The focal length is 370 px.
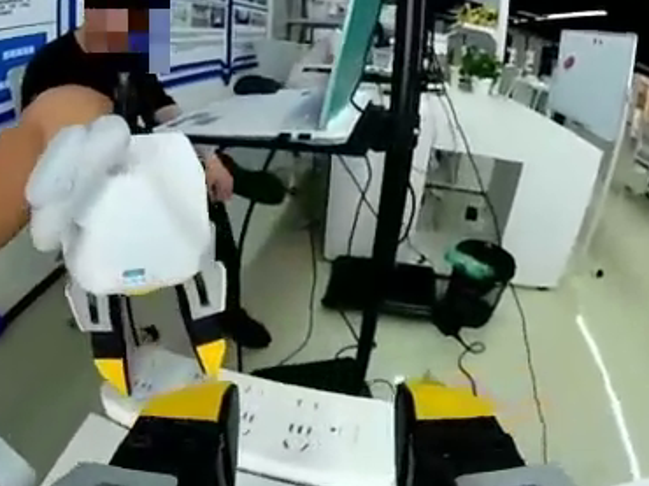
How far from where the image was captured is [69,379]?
3.373 feet

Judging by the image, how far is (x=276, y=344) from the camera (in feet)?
4.390

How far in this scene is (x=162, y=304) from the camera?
57.96 inches

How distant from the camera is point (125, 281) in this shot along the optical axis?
5.22 inches

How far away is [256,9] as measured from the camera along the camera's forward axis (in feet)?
10.085

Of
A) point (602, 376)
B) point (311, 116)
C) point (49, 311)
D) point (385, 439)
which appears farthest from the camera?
point (49, 311)

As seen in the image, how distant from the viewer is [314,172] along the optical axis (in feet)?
9.379

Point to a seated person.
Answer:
(116, 57)

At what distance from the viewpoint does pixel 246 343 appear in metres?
1.307

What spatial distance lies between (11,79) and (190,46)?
4.921ft

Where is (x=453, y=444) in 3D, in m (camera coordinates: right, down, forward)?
(0.030, 0.048, 0.075)

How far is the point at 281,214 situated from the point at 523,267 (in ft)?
4.597

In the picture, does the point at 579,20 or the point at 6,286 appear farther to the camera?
the point at 579,20

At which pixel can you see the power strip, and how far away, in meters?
(302, 432), 0.232 meters

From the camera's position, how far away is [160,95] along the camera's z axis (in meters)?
1.050

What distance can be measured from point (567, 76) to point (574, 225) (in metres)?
1.152

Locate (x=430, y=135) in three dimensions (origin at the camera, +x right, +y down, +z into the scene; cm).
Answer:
(42.2, -41.8, 137.8)

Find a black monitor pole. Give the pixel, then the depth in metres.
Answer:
(397, 142), 0.559 metres

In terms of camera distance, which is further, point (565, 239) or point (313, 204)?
point (313, 204)

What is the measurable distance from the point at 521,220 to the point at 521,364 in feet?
2.081
